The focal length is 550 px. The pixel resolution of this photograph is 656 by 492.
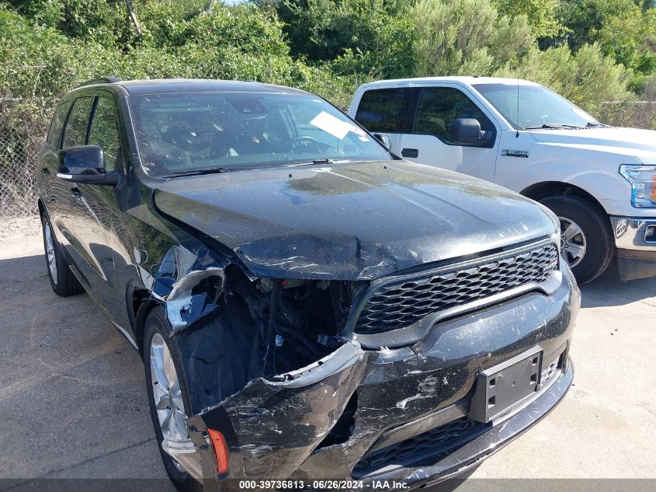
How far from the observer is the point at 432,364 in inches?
77.2

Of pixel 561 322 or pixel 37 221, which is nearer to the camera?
pixel 561 322

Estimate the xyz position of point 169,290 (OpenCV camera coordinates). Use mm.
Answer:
(-630, 176, 2188)

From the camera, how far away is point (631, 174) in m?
4.55

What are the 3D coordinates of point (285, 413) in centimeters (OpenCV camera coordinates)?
(-13, 52, 172)

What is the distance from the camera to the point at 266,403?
1.71 metres

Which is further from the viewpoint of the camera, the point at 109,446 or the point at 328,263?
the point at 109,446

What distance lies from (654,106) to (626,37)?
13836 mm

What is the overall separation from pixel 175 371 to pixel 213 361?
20 centimetres

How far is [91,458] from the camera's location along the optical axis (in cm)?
272

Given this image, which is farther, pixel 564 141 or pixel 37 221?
pixel 37 221

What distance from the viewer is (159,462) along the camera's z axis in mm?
2697

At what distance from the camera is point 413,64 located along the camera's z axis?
48.5ft

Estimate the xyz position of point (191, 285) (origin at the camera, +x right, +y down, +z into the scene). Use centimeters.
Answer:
(-53, 15, 212)

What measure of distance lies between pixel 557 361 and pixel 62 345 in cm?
331

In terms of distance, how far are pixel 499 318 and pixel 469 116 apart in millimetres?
4022

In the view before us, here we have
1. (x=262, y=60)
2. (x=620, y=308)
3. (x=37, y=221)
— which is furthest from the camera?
(x=262, y=60)

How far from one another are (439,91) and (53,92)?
554 cm

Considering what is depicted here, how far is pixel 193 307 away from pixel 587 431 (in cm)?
222

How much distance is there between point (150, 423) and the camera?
3.02 meters

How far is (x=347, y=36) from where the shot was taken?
1736 centimetres

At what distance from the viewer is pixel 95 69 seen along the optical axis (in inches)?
333

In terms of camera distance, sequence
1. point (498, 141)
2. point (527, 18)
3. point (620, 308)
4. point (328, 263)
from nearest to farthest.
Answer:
1. point (328, 263)
2. point (620, 308)
3. point (498, 141)
4. point (527, 18)
